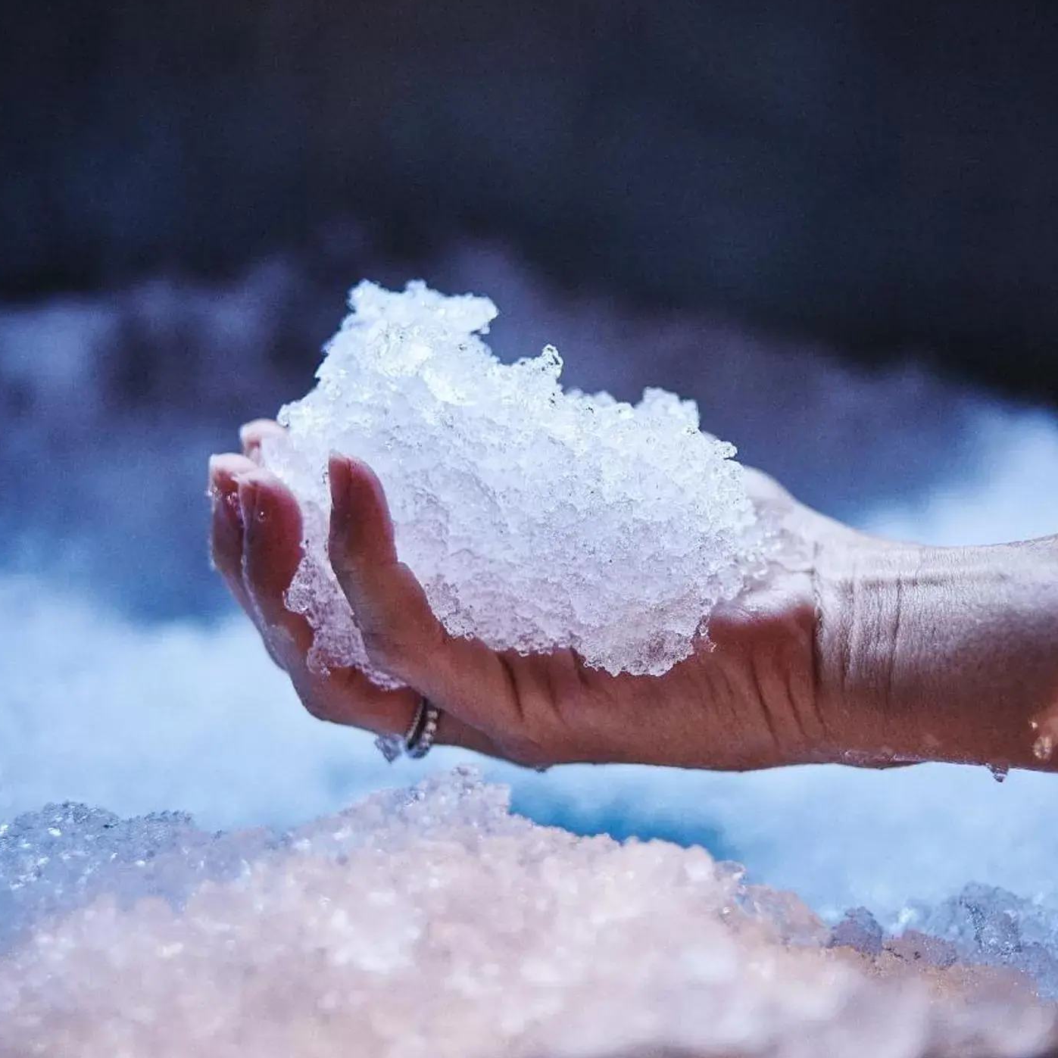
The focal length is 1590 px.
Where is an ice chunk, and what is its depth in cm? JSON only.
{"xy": [515, 490], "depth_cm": 36.3}
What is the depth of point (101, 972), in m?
0.288
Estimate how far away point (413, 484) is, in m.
0.365
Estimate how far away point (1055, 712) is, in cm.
35.1
